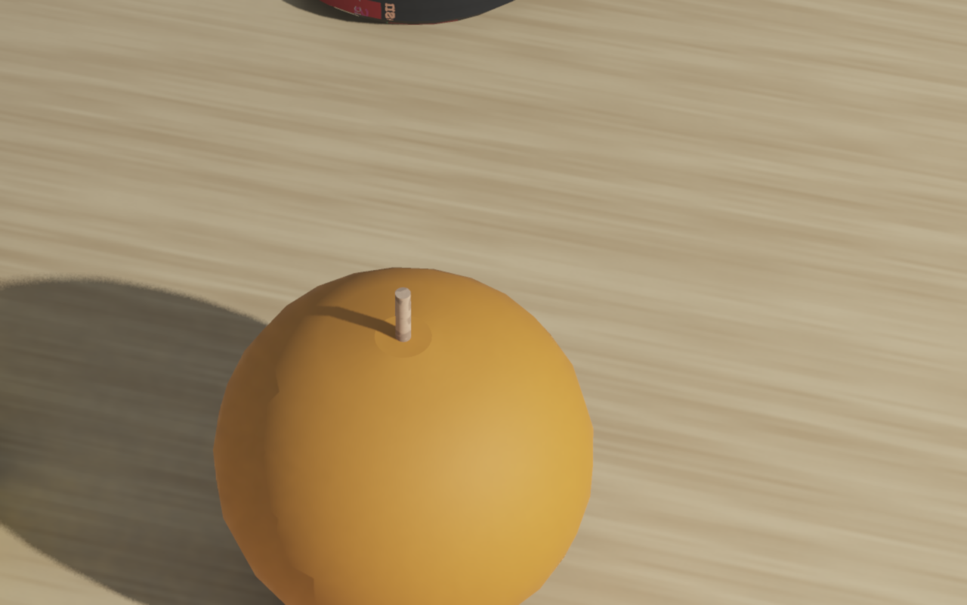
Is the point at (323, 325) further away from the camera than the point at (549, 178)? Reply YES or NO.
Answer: NO
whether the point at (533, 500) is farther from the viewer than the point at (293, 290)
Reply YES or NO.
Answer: NO
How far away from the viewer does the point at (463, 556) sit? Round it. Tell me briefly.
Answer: Maybe 36 cm.
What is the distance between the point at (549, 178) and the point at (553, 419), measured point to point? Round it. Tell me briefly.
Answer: roughly 12 cm
